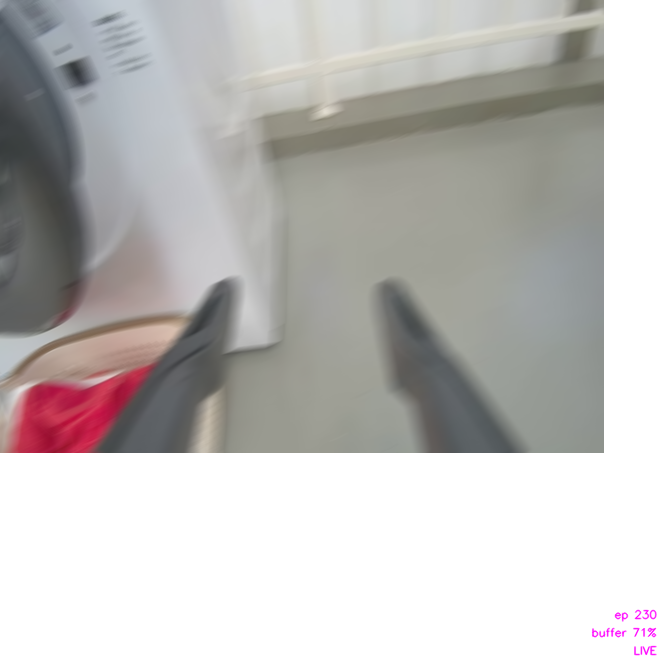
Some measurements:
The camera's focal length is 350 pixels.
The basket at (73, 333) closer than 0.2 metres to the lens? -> no
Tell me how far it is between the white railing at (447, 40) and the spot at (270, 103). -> 0.650 metres
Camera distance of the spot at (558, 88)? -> 1.194 metres
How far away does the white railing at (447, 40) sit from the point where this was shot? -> 1.272 metres
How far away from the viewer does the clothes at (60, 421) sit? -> 0.395 metres
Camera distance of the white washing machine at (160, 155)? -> 0.393 metres
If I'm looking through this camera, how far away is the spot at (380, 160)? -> 1.173 metres
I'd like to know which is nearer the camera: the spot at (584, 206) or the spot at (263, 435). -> the spot at (263, 435)
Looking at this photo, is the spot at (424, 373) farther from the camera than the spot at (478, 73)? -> no
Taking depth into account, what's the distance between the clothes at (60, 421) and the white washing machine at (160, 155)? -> 0.339 metres
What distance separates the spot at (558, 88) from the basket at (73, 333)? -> 1.495 metres
